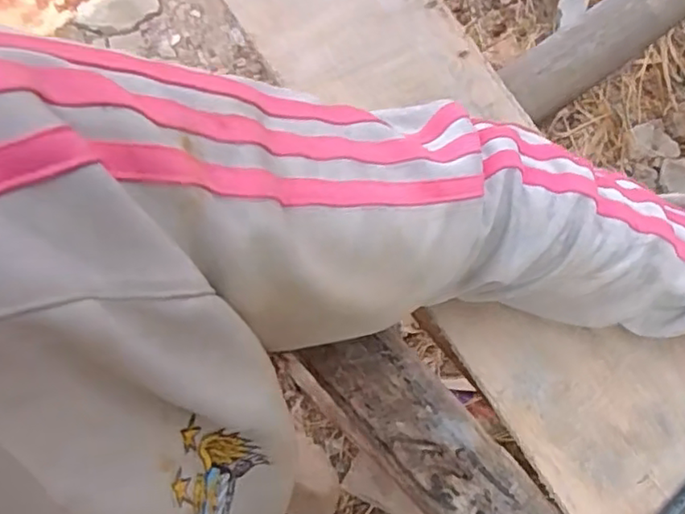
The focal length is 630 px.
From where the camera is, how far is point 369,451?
4.208 feet

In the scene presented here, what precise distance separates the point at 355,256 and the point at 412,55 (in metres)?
0.302

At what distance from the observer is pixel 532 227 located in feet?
1.142

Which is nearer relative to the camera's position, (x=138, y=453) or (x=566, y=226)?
(x=138, y=453)

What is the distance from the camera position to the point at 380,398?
16.76 inches

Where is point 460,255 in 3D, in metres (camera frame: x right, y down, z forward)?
(0.064, 0.000, 0.331)

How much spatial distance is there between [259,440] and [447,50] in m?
0.369

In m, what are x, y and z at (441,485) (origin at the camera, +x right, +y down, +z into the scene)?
(0.067, 0.154, 0.408)

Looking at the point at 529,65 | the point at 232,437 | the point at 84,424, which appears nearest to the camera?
the point at 84,424

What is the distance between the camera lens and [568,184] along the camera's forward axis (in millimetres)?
353

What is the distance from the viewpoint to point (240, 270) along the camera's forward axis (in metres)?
0.244

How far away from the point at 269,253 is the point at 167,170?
5.0 cm

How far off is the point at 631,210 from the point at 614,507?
0.200 metres

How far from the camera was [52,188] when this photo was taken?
18.6cm

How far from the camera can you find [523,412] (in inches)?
16.59

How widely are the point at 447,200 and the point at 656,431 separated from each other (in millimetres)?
243

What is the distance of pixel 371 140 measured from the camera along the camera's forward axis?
1.021 feet

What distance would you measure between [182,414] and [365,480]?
1.168 m

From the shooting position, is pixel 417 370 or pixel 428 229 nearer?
pixel 428 229

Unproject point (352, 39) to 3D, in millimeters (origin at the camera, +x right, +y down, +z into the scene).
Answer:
(12, -180, 548)

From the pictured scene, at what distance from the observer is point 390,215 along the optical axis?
299 mm

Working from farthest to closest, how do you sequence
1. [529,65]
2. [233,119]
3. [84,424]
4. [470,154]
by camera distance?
[529,65] > [470,154] > [233,119] > [84,424]
